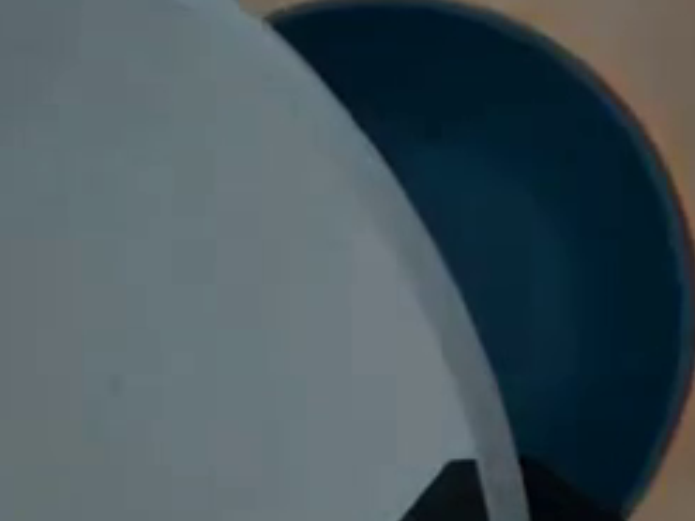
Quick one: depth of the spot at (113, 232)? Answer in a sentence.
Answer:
It's 118 millimetres away.
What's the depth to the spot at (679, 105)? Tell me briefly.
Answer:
About 288 millimetres from the camera.
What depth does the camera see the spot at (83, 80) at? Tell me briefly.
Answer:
Roughly 111 millimetres from the viewpoint.
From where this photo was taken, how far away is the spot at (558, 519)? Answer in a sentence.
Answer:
The spot at (558, 519) sits about 84 millimetres away.
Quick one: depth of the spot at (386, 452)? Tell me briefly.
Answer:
Somewhere near 106 millimetres.
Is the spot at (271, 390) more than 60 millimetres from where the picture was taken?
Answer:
yep
